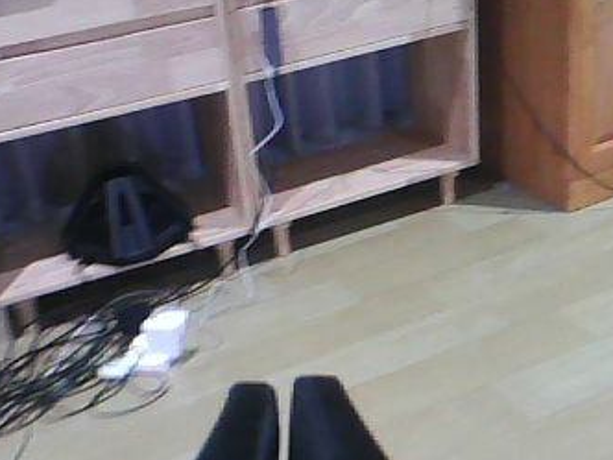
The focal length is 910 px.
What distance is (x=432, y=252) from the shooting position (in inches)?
81.47

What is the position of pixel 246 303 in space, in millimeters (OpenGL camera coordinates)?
(-129, -158, -1955)

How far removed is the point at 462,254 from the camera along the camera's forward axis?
80.60 inches

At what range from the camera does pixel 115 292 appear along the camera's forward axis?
201.5cm

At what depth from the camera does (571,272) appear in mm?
1933

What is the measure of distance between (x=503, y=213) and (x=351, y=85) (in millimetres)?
540

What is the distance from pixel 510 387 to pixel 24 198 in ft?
3.92

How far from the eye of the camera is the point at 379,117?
8.181 ft

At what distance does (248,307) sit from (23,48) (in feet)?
2.27

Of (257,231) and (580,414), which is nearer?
(580,414)

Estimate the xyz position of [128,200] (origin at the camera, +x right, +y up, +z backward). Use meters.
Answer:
(-0.375, 0.062, -1.910)

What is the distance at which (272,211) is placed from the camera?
2.08 meters

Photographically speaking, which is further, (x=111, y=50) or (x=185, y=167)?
(x=185, y=167)

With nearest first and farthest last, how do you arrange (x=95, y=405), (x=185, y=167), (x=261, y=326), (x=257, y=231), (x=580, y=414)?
(x=580, y=414), (x=95, y=405), (x=261, y=326), (x=257, y=231), (x=185, y=167)

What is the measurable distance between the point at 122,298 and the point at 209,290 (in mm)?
190

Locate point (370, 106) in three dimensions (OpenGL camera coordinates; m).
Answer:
(0.172, 0.335, -2.473)

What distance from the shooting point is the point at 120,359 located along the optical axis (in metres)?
1.79

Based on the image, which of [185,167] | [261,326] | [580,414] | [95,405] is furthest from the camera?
[185,167]

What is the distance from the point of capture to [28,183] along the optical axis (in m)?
2.13

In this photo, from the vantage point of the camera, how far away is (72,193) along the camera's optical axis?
85.85 inches

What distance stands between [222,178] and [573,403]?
941mm

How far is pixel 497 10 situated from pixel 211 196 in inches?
31.86

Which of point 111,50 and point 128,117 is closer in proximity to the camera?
point 111,50
